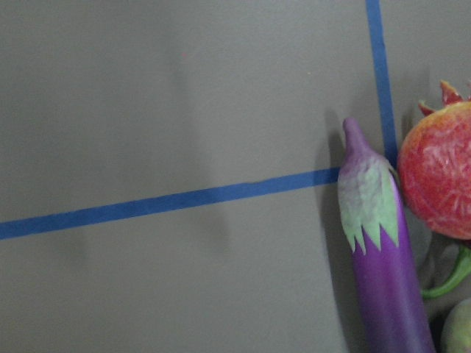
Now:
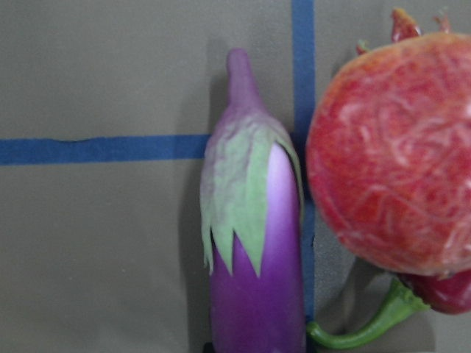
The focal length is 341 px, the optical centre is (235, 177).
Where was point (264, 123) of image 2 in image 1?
[380, 159]
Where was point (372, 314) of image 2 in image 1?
[447, 271]
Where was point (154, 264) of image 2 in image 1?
[307, 251]
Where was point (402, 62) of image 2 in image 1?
[457, 124]
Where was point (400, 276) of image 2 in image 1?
[465, 243]
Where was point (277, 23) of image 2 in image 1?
[368, 94]
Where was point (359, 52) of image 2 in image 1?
[421, 108]
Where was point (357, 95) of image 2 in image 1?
[434, 142]
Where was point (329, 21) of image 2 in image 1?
[399, 87]
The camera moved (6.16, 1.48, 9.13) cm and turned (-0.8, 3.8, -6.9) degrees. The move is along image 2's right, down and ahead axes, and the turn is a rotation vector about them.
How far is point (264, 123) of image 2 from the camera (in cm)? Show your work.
In image 1: (380, 159)
Lens distortion: small
Without the rotation = (380, 159) rotated by (0.8, -3.8, 6.9) degrees = (355, 171)
Parallax in x = 355 − 264 = 91 px
Pixels from centre = 355 − 235 = 120 px
Depth = (focal length × move right − pixels from centre × move ahead) ÷ parallax = (341 × 6.16 − 120 × 9.13) ÷ 91 = (2100.56 − 1095.6) ÷ 91 = 1004.96 ÷ 91 = 11.0 cm
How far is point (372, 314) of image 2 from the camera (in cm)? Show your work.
In image 1: (447, 271)
Lens distortion: small
Without the rotation = (447, 271) rotated by (0.8, -3.8, 6.9) degrees = (404, 285)
Parallax in x = 404 − 372 = 32 px
Pixels from centre = 404 − 235 = 169 px
Depth = (focal length × move right − pixels from centre × move ahead) ÷ parallax = (341 × 6.16 − 169 × 9.13) ÷ 32 = (2100.56 − 1542.97) ÷ 32 = 557.59 ÷ 32 = 17.4 cm
